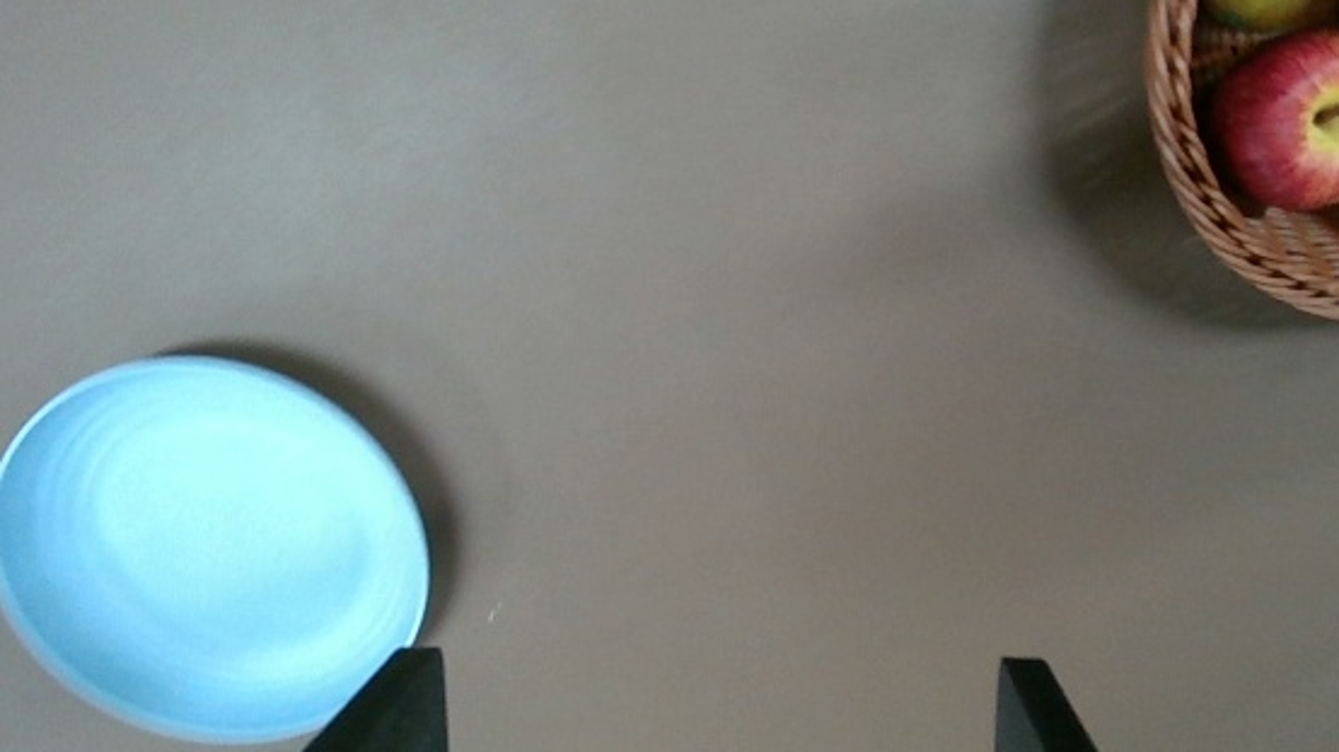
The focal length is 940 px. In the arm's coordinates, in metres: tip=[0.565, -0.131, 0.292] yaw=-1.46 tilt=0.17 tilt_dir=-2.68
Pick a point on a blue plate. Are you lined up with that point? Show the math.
Blue plate: at (218, 552)
Where the gripper would land: (721, 335)
Gap right in the image: about -0.251 m
Gap up in the image: about -0.101 m
Image right, in the arm's axes = (cos(yaw), sin(yaw)) = (cos(-1.46), sin(-1.46)) = (0.111, -0.994)
Image up, in the arm's axes = (-sin(yaw), cos(yaw)) = (0.994, 0.111)
Move = gap right * image right + gap up * image up = -0.251 * (0.111, -0.994) + (-0.101) * (0.994, 0.111) = (-0.128, 0.238) m
New position = tip + move = (0.565, -0.131) + (-0.128, 0.238) = (0.437, 0.107) m
Length of the move = sqrt((-0.128)^2 + 0.238^2) = 0.270 m
Lined up (within 0.02 m)? 0.270 >= 0.02, so no
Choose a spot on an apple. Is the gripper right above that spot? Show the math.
Apple: at (1308, 117)
Where the gripper would land: (721, 335)
Gap right in the image: about 0.234 m
Gap up in the image: about 0.098 m
Image right, in the arm's axes = (cos(yaw), sin(yaw)) = (cos(-1.46), sin(-1.46)) = (0.111, -0.994)
Image up, in the arm's axes = (-sin(yaw), cos(yaw)) = (0.994, 0.111)
Move = gap right * image right + gap up * image up = 0.234 * (0.111, -0.994) + 0.098 * (0.994, 0.111) = (0.123, -0.222) m
New position = tip + move = (0.565, -0.131) + (0.123, -0.222) = (0.688, -0.353) m
Length of the move = sqrt(0.123^2 + (-0.222)^2) = 0.254 m
Lined up (within 0.02 m)? 0.254 >= 0.02, so no
